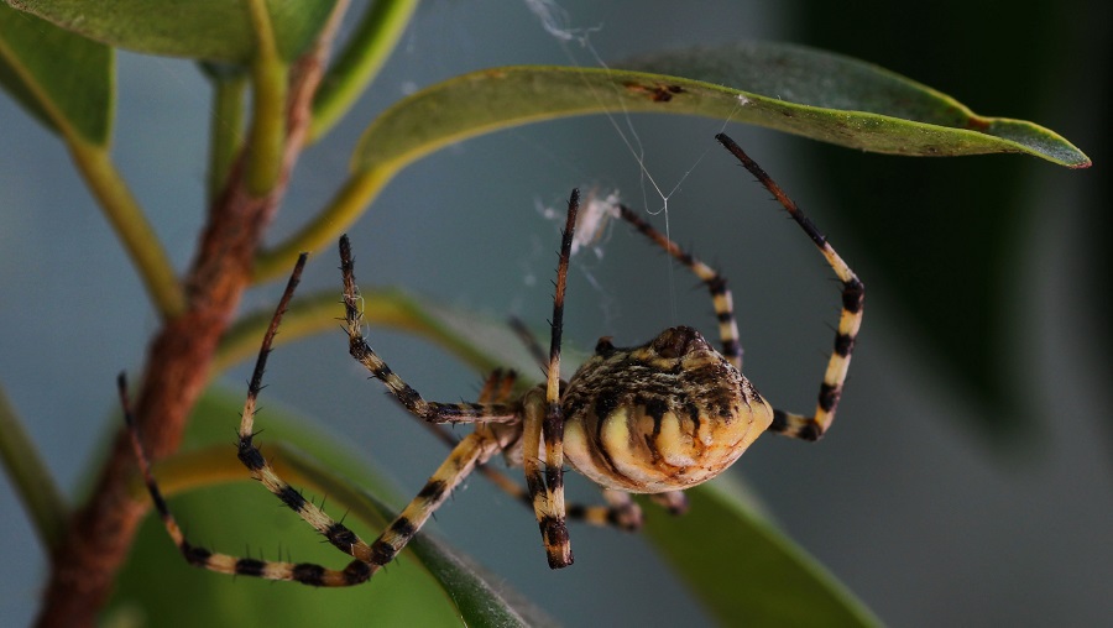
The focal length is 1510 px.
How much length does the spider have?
About 4.7 centimetres
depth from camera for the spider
About 9.9 centimetres
